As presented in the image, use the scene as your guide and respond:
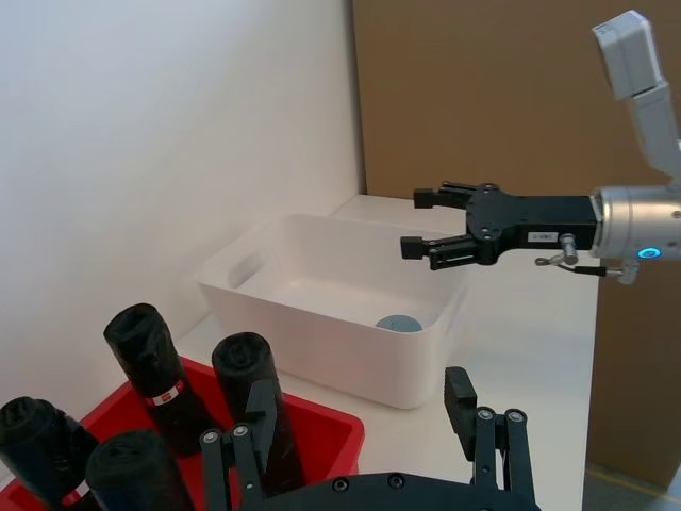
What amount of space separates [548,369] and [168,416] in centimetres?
39.3

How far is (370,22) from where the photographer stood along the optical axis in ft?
2.544

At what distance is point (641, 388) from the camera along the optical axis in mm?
868

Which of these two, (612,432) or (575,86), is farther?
(612,432)

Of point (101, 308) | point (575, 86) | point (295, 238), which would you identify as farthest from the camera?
point (575, 86)

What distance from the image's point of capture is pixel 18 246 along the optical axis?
389 millimetres

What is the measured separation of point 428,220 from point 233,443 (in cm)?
69.2

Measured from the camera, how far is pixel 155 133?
0.496 m

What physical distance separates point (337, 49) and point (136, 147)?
47.7 centimetres

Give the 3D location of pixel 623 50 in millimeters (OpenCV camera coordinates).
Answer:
(170, -122, 252)

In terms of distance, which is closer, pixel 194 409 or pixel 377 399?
pixel 194 409

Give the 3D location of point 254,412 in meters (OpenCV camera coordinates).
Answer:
(-0.035, 0.064, 0.166)

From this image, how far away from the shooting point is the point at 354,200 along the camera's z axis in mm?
921

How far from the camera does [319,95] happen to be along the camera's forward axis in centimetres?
77.5

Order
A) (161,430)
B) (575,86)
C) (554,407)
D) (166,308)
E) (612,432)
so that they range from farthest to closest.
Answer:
1. (612,432)
2. (575,86)
3. (166,308)
4. (554,407)
5. (161,430)

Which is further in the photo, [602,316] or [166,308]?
[602,316]

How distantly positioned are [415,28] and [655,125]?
1.861 feet

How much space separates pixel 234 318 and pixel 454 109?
1.816 feet

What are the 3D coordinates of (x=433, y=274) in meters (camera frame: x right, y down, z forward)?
(0.117, 0.030, 0.543)

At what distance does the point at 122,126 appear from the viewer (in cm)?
46.0

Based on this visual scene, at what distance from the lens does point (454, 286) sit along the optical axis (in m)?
0.538

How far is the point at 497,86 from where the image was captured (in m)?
0.716

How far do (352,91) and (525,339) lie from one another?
606mm
